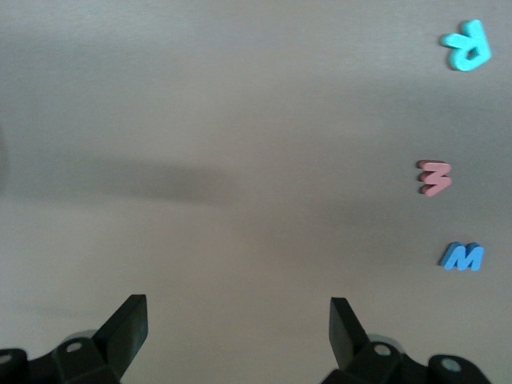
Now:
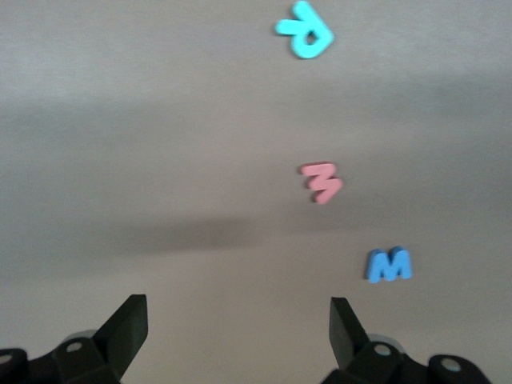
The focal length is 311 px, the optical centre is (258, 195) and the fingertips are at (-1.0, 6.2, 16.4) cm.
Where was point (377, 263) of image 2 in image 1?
[454, 254]
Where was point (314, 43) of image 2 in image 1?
[471, 59]
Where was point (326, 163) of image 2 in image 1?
[444, 163]
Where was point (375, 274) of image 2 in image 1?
[450, 262]
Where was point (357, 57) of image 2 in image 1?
[500, 76]
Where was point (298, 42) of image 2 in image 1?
[458, 55]
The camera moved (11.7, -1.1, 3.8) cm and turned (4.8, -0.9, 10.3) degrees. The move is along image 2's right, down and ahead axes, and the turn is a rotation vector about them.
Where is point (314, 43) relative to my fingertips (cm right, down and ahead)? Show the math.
Same point in image 1: (471, 59)
Lens distortion: small
With the camera's turn undone = (471, 59) rotated by (-4.8, 0.9, -10.3) degrees = (445, 53)
Shift in x = 445 - 314 = 131 px
Pixels from centre = 445 - 258 = 187 px
Depth = (focal length · move right - pixels from centre · move ahead) / shift = (311 · 11.7 - 187 · 3.8) / 131 = (3638.7 - 710.6) / 131 = 2928.1 / 131 = 22.4 cm
Right of the camera = (x - centre x) · depth / focal length = (314 - 258) · 22.4 / 311 = 4.0 cm
Down from the camera = (y - centre y) · depth / focal length = (43 - 195) · 22.4 / 311 = -10.9 cm
From the fingertips = (right, down, depth) - fingertips = (4.0, -10.9, 22.4) - (-1.0, 6.2, 16.4) = (5.0, -17.1, 6.0) cm
If I closed now, would that point be between the fingertips? no
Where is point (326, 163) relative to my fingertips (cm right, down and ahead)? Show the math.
Same point in image 1: (444, 163)
Lens distortion: small
With the camera's turn undone = (444, 163) rotated by (-4.8, 0.9, -10.3) degrees = (442, 156)
Shift in x = 442 - 326 = 116 px
Pixels from centre = 442 - 258 = 184 px
Depth = (focal length · move right - pixels from centre · move ahead) / shift = (311 · 11.7 - 184 · 3.8) / 116 = (3638.7 - 699.2) / 116 = 2939.5 / 116 = 25.3 cm
Right of the camera = (x - centre x) · depth / focal length = (326 - 258) · 25.3 / 311 = 5.5 cm
Down from the camera = (y - centre y) · depth / focal length = (163 - 195) · 25.3 / 311 = -2.6 cm
From the fingertips = (right, down, depth) - fingertips = (5.5, -2.6, 25.3) - (-1.0, 6.2, 16.4) = (6.5, -8.8, 8.9) cm
If I closed now, would that point be between the fingertips? no
